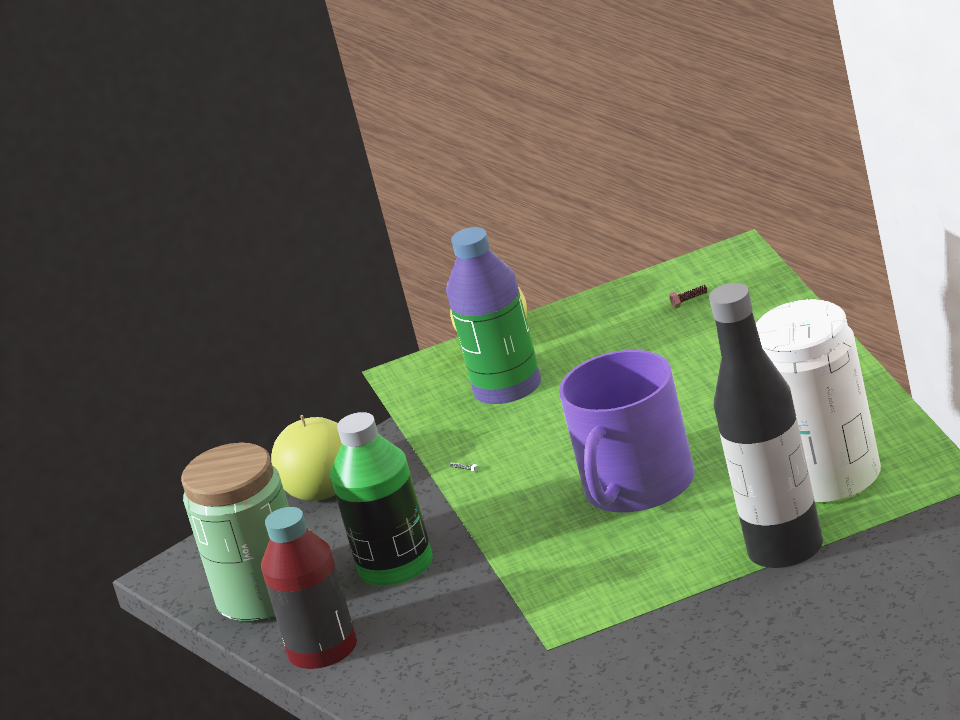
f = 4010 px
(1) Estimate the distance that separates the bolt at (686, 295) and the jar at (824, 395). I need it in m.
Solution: 0.4
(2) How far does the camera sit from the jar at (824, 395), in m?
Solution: 3.1
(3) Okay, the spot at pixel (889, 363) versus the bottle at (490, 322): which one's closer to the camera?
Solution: bottle at (490, 322)
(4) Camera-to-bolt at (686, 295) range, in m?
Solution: 3.5
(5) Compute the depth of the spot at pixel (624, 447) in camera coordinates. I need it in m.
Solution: 3.2
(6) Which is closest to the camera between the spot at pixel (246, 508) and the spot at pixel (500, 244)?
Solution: spot at pixel (246, 508)
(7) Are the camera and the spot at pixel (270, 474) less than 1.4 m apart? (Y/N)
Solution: N
